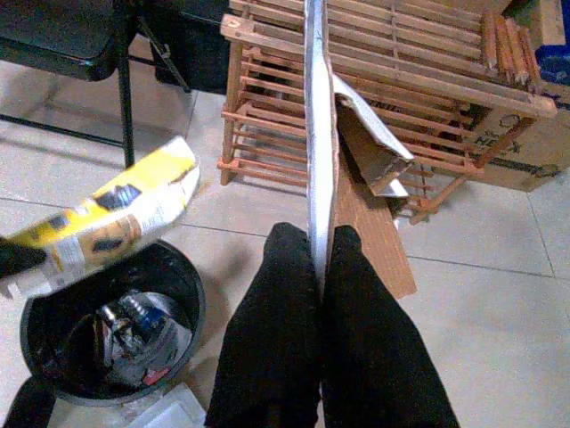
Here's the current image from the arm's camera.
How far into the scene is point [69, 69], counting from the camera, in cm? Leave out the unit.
59.1
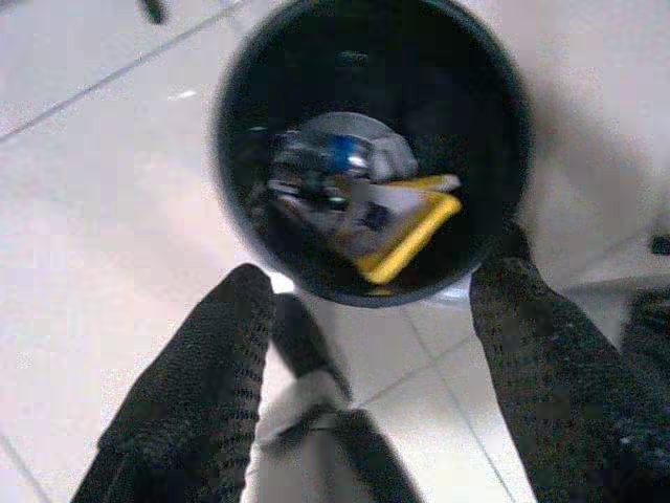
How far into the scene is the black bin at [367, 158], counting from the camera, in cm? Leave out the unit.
52.2
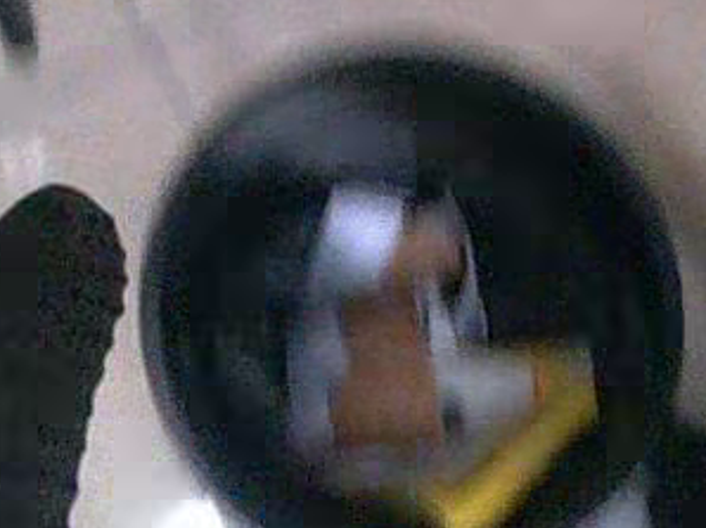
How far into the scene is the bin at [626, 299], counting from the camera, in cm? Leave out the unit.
48.1
